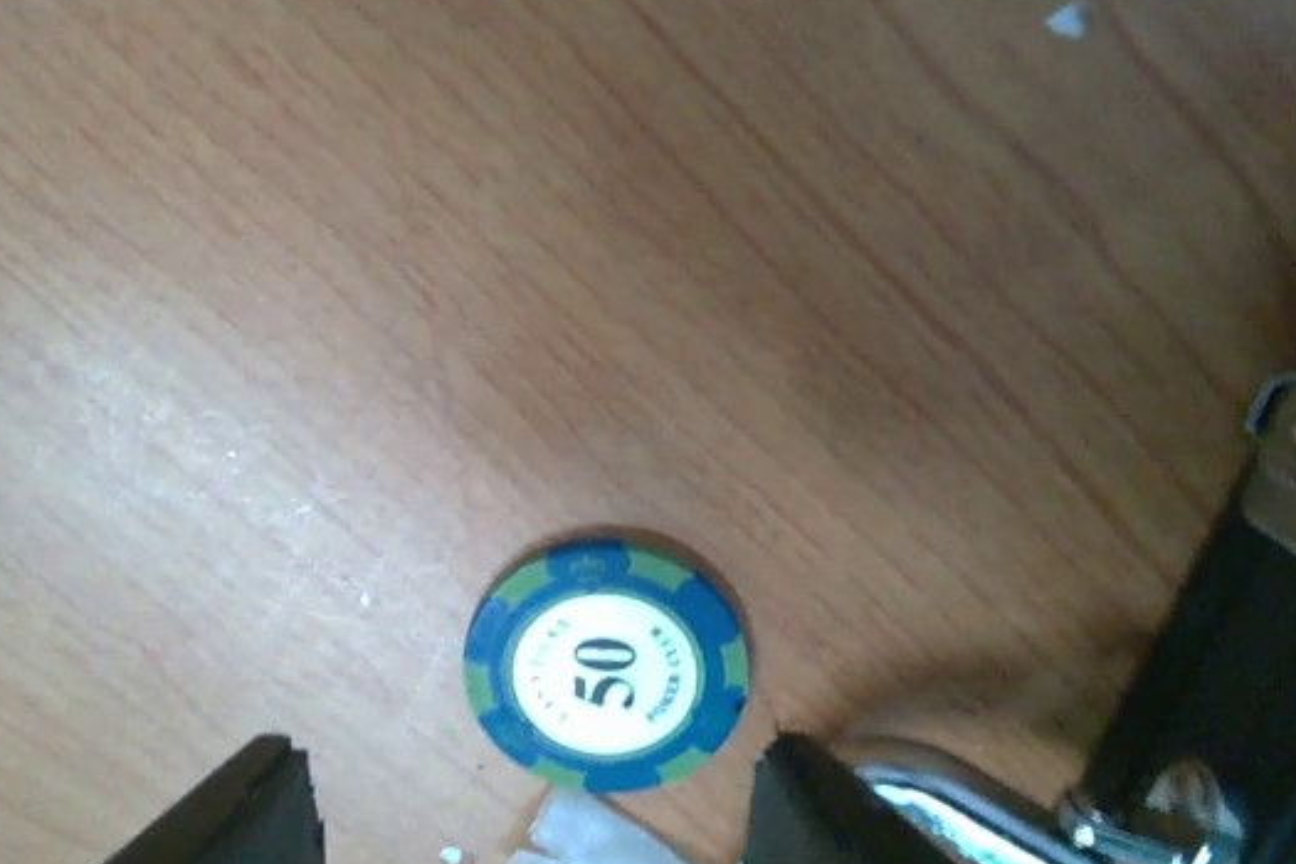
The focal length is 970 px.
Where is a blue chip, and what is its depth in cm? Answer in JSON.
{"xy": [603, 650], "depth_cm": 13.3}
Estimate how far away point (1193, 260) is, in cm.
11.2
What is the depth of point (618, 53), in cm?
11.2
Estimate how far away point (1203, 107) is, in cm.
10.7
